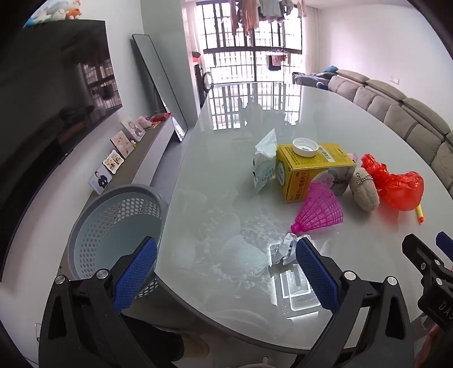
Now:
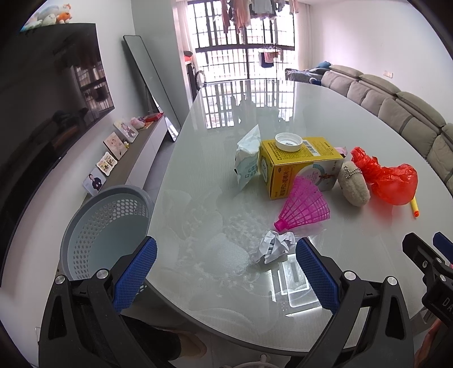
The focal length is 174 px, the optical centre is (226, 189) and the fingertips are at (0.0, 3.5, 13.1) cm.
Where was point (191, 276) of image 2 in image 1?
[208, 277]
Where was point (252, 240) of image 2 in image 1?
[269, 242]
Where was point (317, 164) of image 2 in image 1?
[332, 170]
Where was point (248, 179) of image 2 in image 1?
[264, 182]
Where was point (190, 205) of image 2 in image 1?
[207, 206]
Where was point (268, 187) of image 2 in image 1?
[284, 190]
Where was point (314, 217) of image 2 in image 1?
[329, 221]
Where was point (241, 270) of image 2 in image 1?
[259, 271]
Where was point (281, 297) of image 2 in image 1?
[296, 298]
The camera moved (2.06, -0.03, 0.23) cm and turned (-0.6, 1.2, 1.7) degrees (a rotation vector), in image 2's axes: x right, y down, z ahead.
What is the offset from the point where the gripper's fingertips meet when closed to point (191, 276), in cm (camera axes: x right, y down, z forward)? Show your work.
Same point in image 1: (208, 277)
Lens distortion: too large to triangulate
Depth by eye ~ 18.8 cm
Right of the camera ~ -4.2 cm
Down from the camera ~ 10.4 cm
From the fingertips = (right, down, depth) - fingertips = (-4.2, 10.4, 18.8) - (0.0, 3.5, 13.1) = (-4.2, 6.9, 5.7) cm
Between the fingers? no
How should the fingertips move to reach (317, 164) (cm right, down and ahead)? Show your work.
Same point in image 1: (332, 170)
Lens distortion: too large to triangulate
Depth by eye ~ 22.0 cm
Right of the camera ~ 12.9 cm
Down from the camera ~ -3.6 cm
From the fingertips = (right, down, depth) - fingertips = (12.9, -3.6, 22.0) - (0.0, 3.5, 13.1) = (12.9, -7.1, 8.9) cm
Between the fingers? no
